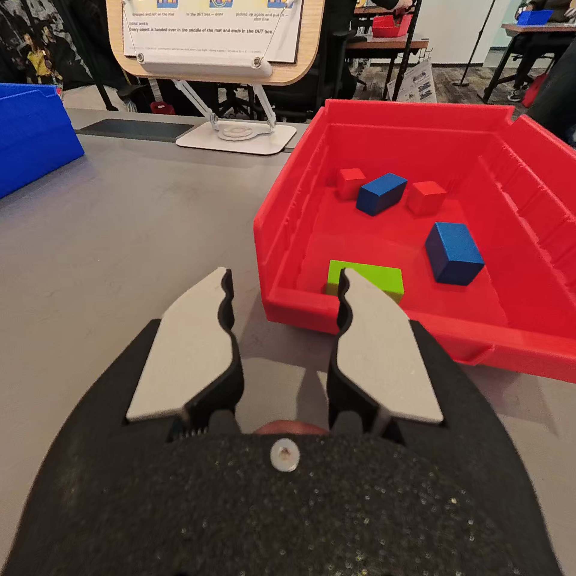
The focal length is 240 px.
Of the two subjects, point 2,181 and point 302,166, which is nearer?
point 302,166

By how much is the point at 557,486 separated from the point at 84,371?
0.316 metres

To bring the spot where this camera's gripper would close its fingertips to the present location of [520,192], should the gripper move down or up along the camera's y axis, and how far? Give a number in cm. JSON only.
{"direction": "up", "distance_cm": 7.9}

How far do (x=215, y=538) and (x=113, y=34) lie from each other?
625mm

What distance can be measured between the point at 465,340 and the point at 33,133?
0.620m

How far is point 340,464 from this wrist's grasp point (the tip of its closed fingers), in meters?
0.106

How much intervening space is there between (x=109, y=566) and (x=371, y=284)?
10.8 cm

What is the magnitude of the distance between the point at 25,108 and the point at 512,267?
66.2 cm

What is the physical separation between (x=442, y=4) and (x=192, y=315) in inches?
247.74

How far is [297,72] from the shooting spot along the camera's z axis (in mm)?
346

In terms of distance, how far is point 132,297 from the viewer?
0.234m

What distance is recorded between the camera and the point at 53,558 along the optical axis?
38mm

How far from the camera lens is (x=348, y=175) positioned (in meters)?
0.321

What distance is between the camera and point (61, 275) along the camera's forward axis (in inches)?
10.02

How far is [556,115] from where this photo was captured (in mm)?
1140

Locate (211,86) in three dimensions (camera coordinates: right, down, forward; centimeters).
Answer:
(-42.0, -109.9, 131.9)

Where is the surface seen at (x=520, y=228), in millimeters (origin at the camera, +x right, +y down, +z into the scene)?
(206, -52, 213)

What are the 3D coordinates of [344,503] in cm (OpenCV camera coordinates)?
(1.0, 3.8, 4.3)

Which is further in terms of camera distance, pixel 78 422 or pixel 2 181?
pixel 2 181

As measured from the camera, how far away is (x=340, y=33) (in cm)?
128.3

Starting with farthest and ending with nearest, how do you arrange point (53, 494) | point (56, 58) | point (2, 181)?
point (56, 58) → point (2, 181) → point (53, 494)

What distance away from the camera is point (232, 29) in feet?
1.131

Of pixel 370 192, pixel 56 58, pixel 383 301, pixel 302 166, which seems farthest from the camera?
pixel 56 58

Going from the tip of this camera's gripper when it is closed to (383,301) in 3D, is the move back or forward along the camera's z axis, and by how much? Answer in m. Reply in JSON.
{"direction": "back", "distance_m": 0.044}

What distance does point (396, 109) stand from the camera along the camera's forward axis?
29.8 centimetres

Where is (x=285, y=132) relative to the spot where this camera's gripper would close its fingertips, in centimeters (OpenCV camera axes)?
(-0.5, -33.0, 38.4)

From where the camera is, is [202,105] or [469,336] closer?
[469,336]
